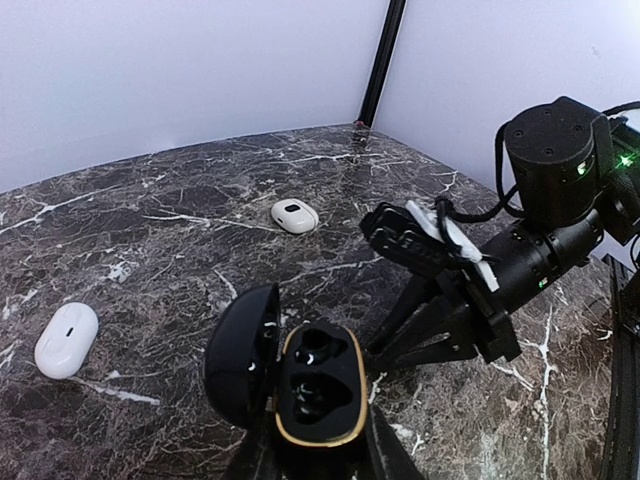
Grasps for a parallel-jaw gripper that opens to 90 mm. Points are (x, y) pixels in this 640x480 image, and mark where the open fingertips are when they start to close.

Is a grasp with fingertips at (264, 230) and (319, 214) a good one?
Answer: Yes

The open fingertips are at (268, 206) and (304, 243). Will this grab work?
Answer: Yes

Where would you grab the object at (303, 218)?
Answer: [[262, 215], [324, 227]]

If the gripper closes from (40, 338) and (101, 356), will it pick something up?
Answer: Yes

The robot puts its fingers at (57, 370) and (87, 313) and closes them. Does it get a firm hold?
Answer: No

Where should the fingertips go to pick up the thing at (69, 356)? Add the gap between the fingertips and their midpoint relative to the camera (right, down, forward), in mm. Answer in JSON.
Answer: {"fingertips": [[31, 381], [109, 316]], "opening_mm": 85, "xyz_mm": [-181, 80, 206]}

